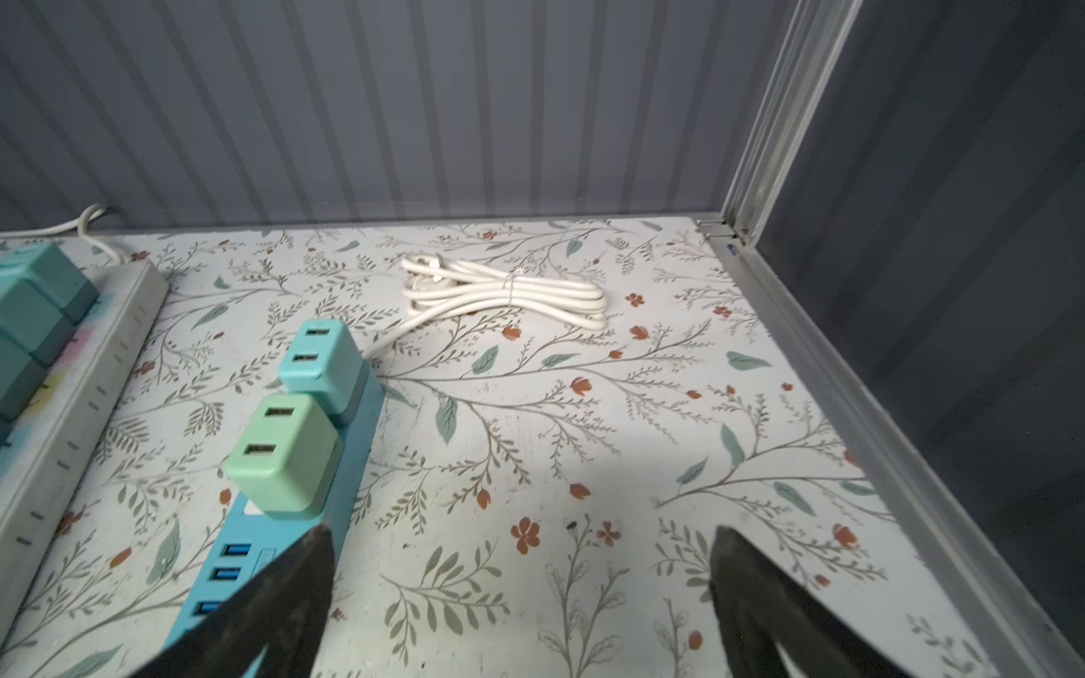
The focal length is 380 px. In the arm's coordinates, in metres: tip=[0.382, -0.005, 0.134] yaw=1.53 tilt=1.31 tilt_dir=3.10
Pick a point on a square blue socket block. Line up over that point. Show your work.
Square blue socket block: pixel (322, 365)
Spot straight below the gripper: (516, 656)
Error right in the picture ≈ -0.100 m
Error up in the picture ≈ 0.100 m
Picture right, in the arm's axes = (cos(yaw), sin(yaw)) = (cos(1.53), sin(1.53)) = (0.041, 0.999)
Picture up, in the arm's axes = (-sin(yaw), cos(yaw)) = (-0.999, 0.041)
Move = error right × picture right + error up × picture up = -0.100 × (0.041, 0.999) + 0.100 × (-0.999, 0.041) = (-0.104, -0.096) m
Goal = tip + move = (0.382, -0.005) + (-0.104, -0.096) = (0.278, -0.101) m
Length of the move = √((-0.104)² + (-0.096)²) = 0.142 m
Lined up to begin with (within 0.02 m)? 0.142 ≥ 0.02, so no
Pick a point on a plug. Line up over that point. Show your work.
Plug: pixel (280, 464)
Spot straight below the gripper: (516, 656)
Error right in the picture ≈ -0.100 m
Error up in the picture ≈ 0.049 m
Picture right, in the arm's axes = (cos(yaw), sin(yaw)) = (cos(1.53), sin(1.53)) = (0.041, 0.999)
Picture up, in the arm's axes = (-sin(yaw), cos(yaw)) = (-0.999, 0.041)
Move = error right × picture right + error up × picture up = -0.100 × (0.041, 0.999) + 0.049 × (-0.999, 0.041) = (-0.053, -0.098) m
Goal = tip + move = (0.382, -0.005) + (-0.053, -0.098) = (0.329, -0.103) m
Length of the move = √((-0.053)² + (-0.098)²) = 0.111 m
Lined up to begin with (within 0.02 m)? 0.111 ≥ 0.02, so no
